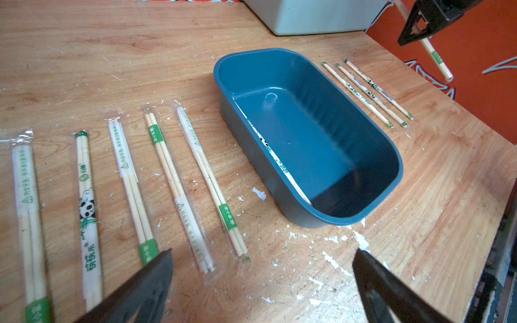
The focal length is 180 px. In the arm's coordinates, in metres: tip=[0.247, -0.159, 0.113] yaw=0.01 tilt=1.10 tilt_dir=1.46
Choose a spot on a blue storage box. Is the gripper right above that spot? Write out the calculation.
Blue storage box: at (340, 156)
Going straight down, the gripper lands at: (238, 275)
Offset right in the picture: about 0.147 m
Offset up in the picture: about 0.149 m
Picture right, in the arm's axes = (cos(yaw), sin(yaw)) = (cos(0.01), sin(0.01)) = (1.000, 0.010)
Picture up, in the arm's axes = (-sin(yaw), cos(yaw)) = (-0.010, 1.000)
Move = offset right * picture right + offset up * picture up = 0.147 * (1.000, 0.010) + 0.149 * (-0.010, 1.000) = (0.146, 0.150) m
Goal = tip + move = (0.247, -0.159) + (0.146, 0.150) = (0.393, -0.009) m
Distance to move = sqrt(0.146^2 + 0.150^2) = 0.209 m
Lined up (within 0.02 m)? 0.209 >= 0.02, so no
